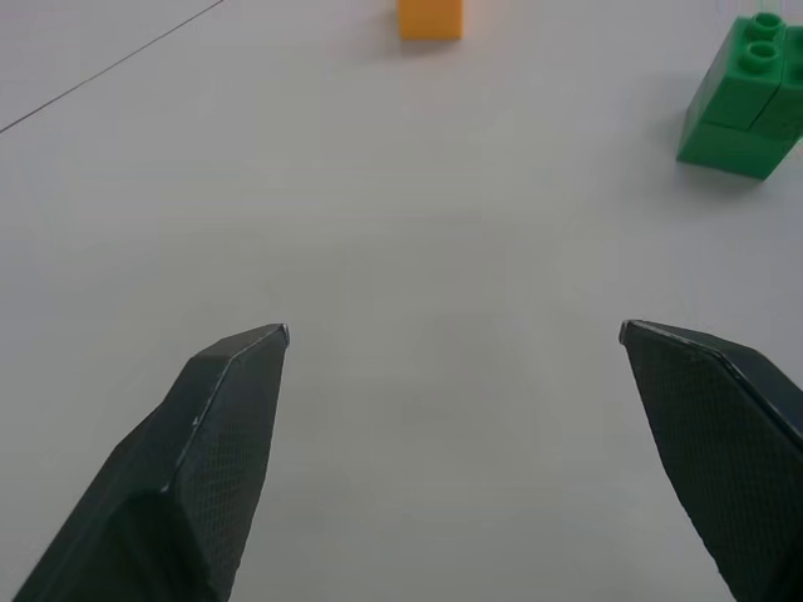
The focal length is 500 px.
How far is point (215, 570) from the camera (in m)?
0.065
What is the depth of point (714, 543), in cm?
7.2
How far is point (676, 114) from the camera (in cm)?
19.0
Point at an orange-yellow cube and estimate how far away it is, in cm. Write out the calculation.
Position in the image: (424, 19)
Endpoints: (398, 20), (462, 20)
Size in the image = 462 - 398 = 64 px
True size ≈ 3.0 cm
Depth = focal length · true size / size in the image = 500 · 3.0 / 64 = 23.4 cm
